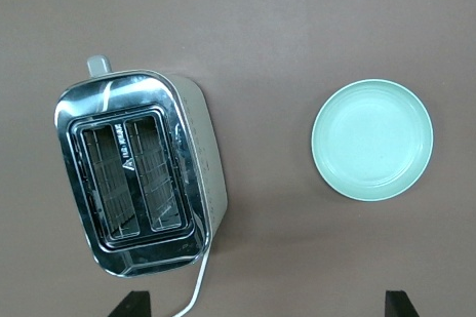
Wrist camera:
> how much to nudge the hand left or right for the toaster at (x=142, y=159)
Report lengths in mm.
Relative to the jaws, the side-to-side position of the toaster at (x=142, y=159) is 176 mm left.
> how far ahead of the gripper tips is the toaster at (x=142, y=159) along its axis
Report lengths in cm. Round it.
In the pointing direction, the distance still to close between the jaws and the toaster at (x=142, y=159) is 32 cm.
